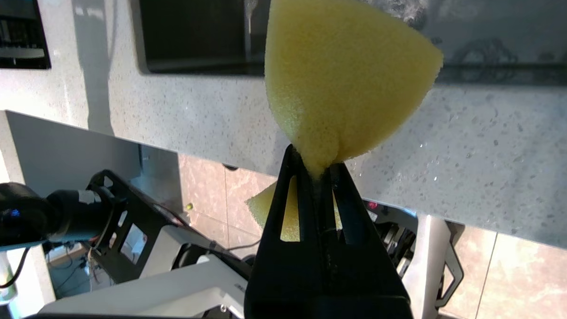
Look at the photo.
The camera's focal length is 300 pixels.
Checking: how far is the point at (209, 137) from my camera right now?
Around 36.3cm.
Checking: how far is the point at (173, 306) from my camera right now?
Around 32.5cm.
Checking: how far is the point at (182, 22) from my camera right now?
Around 44.8cm.
